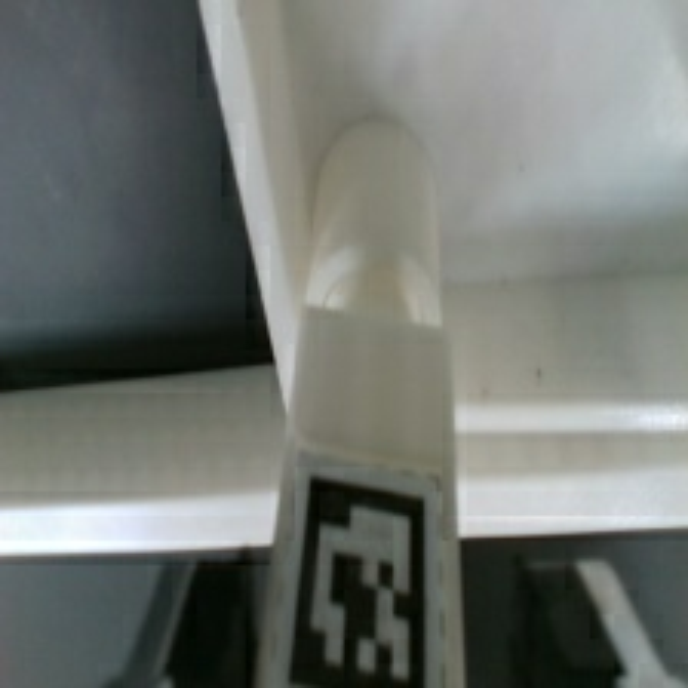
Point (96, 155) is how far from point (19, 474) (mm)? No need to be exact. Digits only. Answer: 83
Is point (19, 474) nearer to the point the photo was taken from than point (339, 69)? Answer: no
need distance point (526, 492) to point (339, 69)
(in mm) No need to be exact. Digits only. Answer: 91
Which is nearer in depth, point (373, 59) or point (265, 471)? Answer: point (373, 59)
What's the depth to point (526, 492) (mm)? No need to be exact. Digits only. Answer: 149
